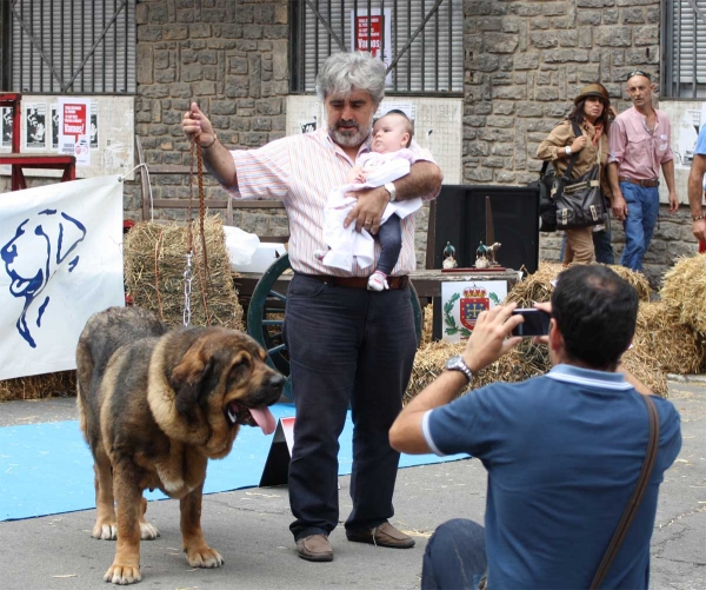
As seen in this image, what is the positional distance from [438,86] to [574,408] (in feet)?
42.0

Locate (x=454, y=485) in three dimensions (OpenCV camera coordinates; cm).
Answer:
(55, 102, 677)

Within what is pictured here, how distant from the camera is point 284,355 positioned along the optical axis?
8.80 metres

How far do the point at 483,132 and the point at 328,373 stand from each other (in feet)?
32.5

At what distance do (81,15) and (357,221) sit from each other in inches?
554

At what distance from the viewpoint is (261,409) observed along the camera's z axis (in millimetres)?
4719

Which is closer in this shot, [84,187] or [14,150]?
[84,187]

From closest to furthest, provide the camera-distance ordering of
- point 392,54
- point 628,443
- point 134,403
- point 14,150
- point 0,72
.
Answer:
point 628,443, point 134,403, point 14,150, point 392,54, point 0,72

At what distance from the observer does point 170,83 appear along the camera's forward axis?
1698 cm

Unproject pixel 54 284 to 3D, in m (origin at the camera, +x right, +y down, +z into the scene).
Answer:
(-2.15, -0.08, 9.09)

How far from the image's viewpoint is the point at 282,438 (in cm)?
635

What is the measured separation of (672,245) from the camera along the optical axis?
1340 centimetres

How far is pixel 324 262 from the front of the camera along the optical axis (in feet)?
17.1

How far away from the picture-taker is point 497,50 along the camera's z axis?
14586mm

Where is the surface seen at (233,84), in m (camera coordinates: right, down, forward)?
(-1.57, -2.76, 16.52)

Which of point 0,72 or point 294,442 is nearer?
point 294,442

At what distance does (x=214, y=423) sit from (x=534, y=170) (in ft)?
33.3

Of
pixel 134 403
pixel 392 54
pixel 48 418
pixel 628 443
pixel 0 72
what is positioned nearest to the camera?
pixel 628 443

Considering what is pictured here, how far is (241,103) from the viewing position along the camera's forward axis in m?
16.5

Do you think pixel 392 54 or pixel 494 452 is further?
pixel 392 54

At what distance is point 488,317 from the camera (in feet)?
10.9

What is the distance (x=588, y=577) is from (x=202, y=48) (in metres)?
14.5

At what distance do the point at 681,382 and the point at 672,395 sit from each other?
670 mm
